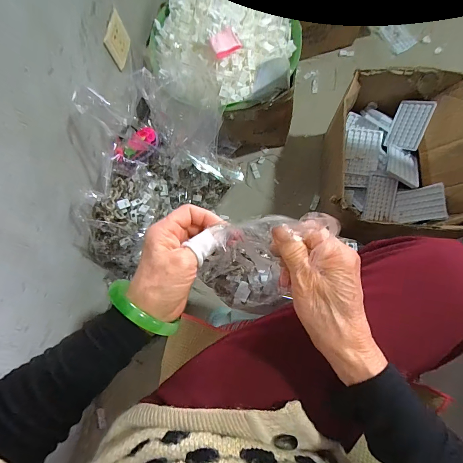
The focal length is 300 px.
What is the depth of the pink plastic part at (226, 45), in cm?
70.1
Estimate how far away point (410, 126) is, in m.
0.817
